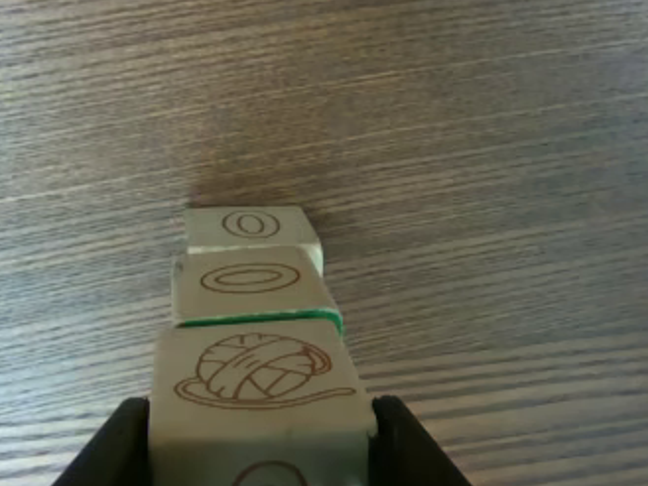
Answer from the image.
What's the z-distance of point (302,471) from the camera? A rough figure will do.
9 centimeters
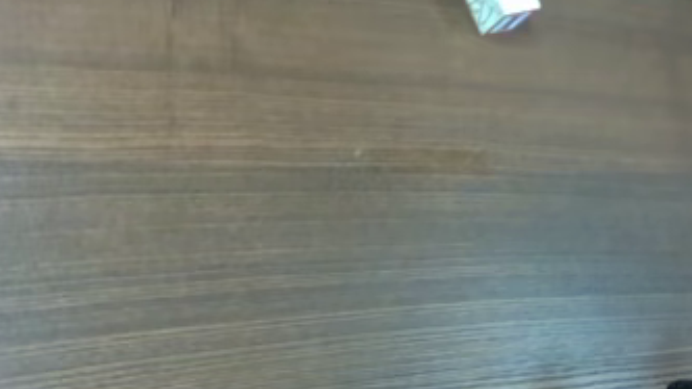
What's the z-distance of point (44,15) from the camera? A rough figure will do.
33 centimeters
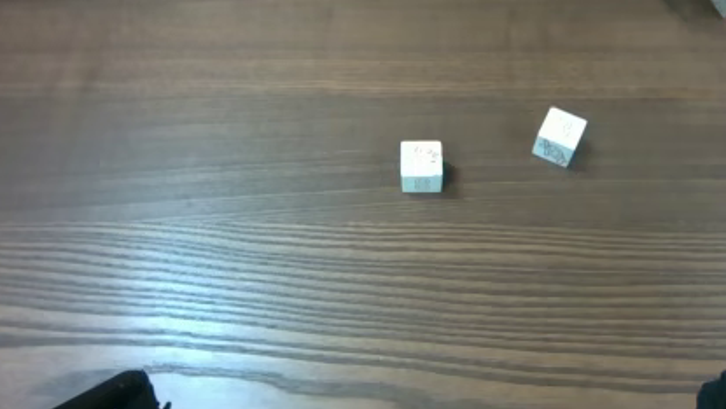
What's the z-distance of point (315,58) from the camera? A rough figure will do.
51 centimeters
